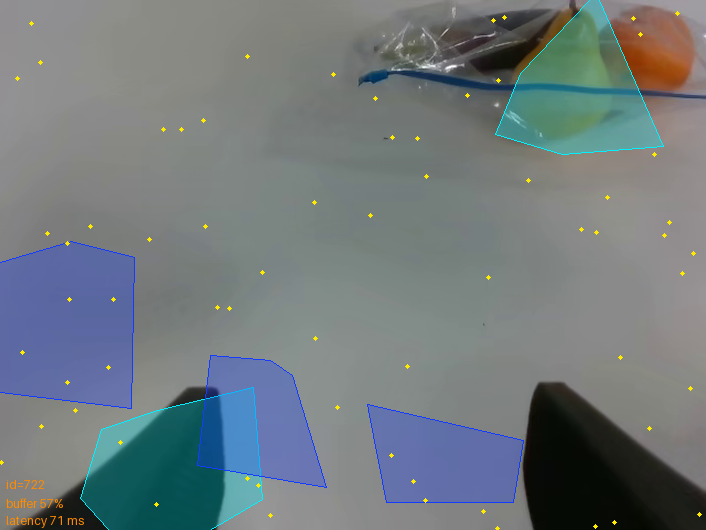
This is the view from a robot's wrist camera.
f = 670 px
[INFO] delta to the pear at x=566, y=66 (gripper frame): Right: 13.9 cm, up: 2.3 cm, forward: 36.9 cm
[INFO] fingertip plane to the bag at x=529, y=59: 38.7 cm
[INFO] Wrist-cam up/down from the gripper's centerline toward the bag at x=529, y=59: Up
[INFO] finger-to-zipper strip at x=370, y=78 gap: 41.7 cm
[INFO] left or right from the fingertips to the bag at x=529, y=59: Right
